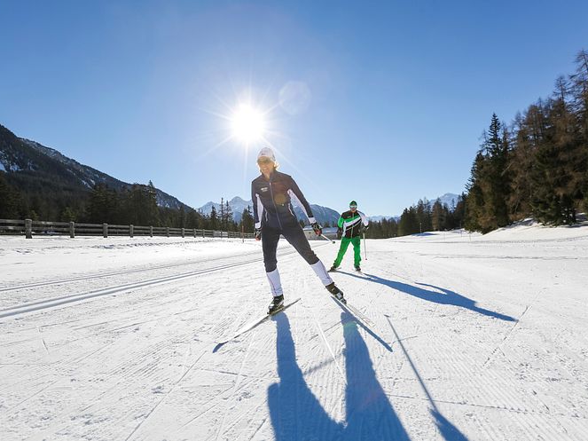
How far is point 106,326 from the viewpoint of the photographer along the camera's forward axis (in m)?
2.91

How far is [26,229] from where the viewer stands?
48.6ft

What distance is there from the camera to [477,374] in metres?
1.93

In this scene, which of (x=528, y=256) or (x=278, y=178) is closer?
(x=278, y=178)

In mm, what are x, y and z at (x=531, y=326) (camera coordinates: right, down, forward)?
(2314, 1029, 2831)

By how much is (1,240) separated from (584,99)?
1514 inches

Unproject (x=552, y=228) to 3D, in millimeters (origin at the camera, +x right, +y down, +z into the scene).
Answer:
(20467, 627, 23092)

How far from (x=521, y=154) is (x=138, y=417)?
119 feet

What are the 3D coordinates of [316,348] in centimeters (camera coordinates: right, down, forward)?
(18, 109, 243)

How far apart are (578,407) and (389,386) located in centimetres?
95

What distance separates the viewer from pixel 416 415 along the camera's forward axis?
4.99 feet

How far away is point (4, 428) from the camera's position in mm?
1361

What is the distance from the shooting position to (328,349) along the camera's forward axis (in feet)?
7.89

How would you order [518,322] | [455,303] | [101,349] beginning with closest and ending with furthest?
[101,349] < [518,322] < [455,303]

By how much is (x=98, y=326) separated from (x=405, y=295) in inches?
155

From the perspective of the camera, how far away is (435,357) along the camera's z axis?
2196 millimetres

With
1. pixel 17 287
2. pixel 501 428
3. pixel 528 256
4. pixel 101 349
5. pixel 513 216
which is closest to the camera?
pixel 501 428

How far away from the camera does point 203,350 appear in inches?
92.4

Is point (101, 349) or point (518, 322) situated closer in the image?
point (101, 349)

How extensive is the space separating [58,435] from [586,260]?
453 inches

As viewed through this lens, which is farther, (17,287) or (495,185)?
(495,185)

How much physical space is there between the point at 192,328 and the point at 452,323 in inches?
105

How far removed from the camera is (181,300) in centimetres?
408
